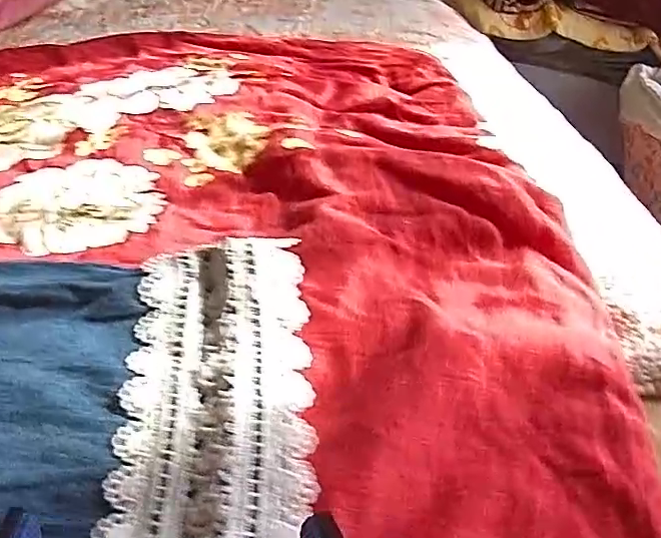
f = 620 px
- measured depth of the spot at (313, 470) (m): 0.202
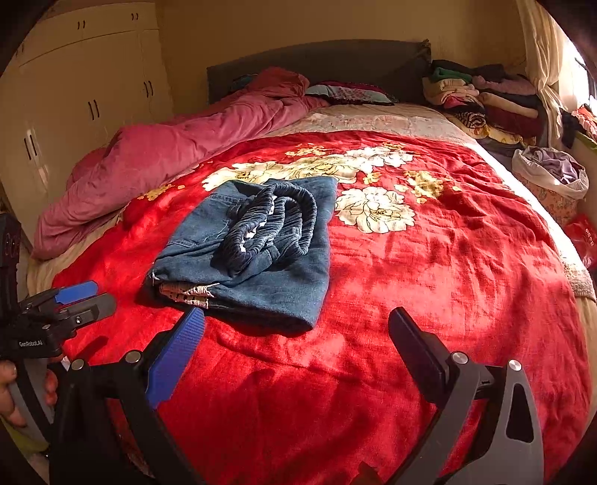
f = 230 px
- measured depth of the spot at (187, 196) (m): 0.383
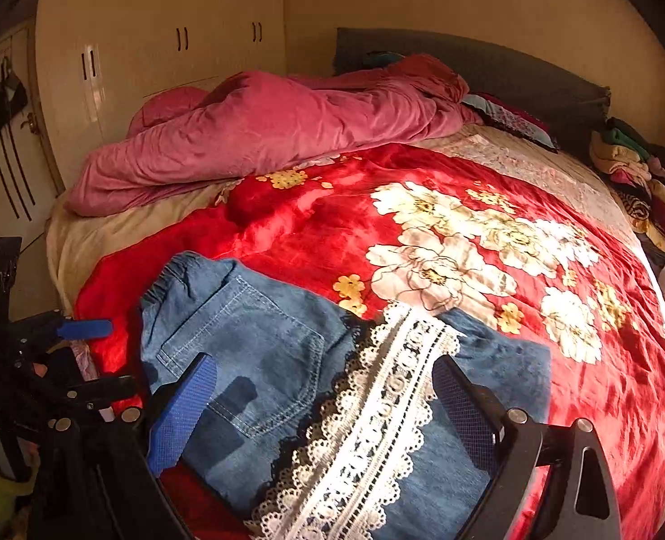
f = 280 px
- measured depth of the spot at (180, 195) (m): 0.483
